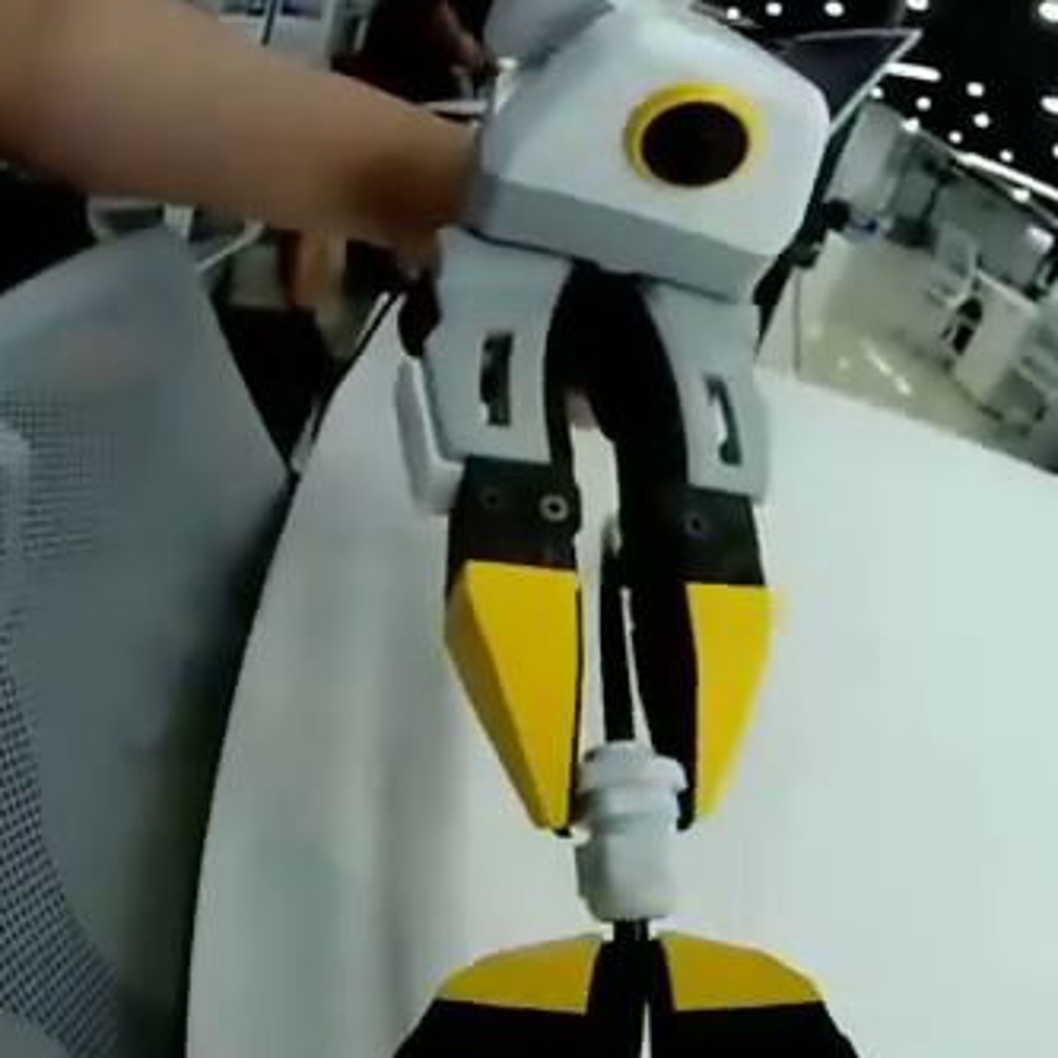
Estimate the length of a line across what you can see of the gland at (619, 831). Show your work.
Actual span: about 1.7 cm
Opposite edges: (576, 828), (675, 836)
Apparent span = sqrt((675 - 576)^2 + (836 - 828)^2) = 99 px
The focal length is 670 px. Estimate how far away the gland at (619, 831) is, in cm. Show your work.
Distance from the camera = focal length * actual span / apparent span = 670 * 1.7 / 99 = 11.5 cm
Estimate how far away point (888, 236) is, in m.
4.312
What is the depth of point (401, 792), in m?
0.232
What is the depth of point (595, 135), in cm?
11.3
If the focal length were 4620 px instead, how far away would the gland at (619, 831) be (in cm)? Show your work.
Distance from the camera = focal length * actual span / apparent span = 4620 * 1.7 / 99 = 79.3 cm
